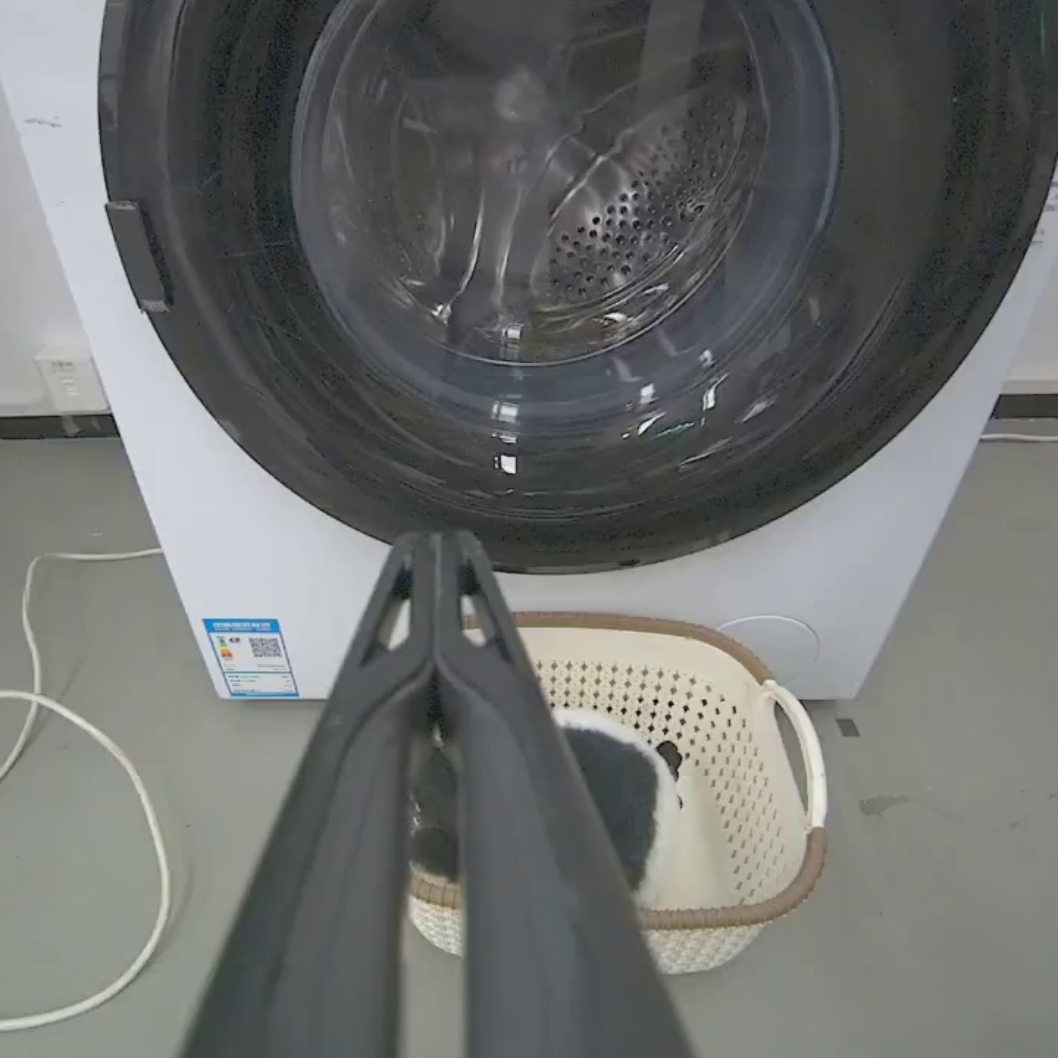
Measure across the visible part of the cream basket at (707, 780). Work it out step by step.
Real size: about 23.4 cm
Opposite edges: (640, 618), (767, 924)
Apparent size = sqrt((767 - 640)^2 + (924 - 618)^2) = 331 px
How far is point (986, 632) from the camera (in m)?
0.744
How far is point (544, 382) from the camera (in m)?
0.501
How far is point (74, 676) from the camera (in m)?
0.765
